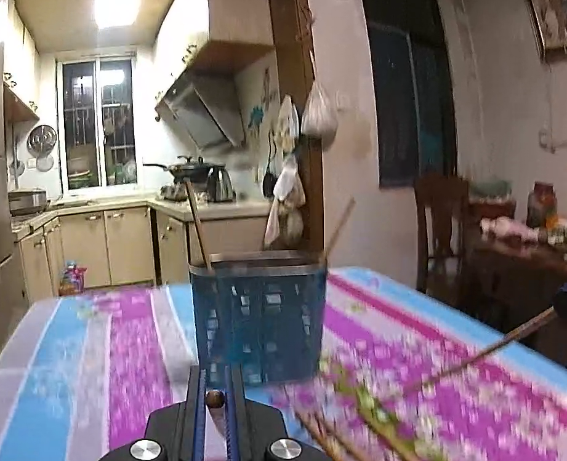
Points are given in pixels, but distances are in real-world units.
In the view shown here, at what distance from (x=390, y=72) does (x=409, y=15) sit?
0.540m

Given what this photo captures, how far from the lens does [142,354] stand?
0.481m

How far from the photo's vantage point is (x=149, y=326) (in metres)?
0.577

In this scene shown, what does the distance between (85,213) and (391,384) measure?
9.989 feet

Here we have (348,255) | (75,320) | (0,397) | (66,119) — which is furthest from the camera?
(66,119)

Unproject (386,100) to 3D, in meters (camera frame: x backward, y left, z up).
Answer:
(-1.988, -0.593, 0.730)

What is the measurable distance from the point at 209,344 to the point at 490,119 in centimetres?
253.3

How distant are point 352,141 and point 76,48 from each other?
284.8 centimetres

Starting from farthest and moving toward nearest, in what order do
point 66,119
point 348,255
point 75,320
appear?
1. point 66,119
2. point 348,255
3. point 75,320

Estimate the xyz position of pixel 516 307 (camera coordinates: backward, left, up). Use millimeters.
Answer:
(-1118, -824, -230)

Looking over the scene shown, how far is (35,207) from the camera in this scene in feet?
8.287

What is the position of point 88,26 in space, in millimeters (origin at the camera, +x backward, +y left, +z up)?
(-2546, 1518, 1789)

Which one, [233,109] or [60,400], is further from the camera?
[233,109]

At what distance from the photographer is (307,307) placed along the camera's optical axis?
1.341ft

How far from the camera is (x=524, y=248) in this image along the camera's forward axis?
3.788 feet

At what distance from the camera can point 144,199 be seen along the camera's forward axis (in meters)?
2.943

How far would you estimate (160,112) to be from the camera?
339.1 cm

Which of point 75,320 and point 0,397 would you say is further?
point 75,320

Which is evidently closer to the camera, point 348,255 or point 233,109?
point 348,255

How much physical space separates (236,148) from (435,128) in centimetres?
136.3

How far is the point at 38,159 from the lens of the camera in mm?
2933

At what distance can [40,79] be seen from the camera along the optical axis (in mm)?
2857

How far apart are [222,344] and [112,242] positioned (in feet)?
9.548
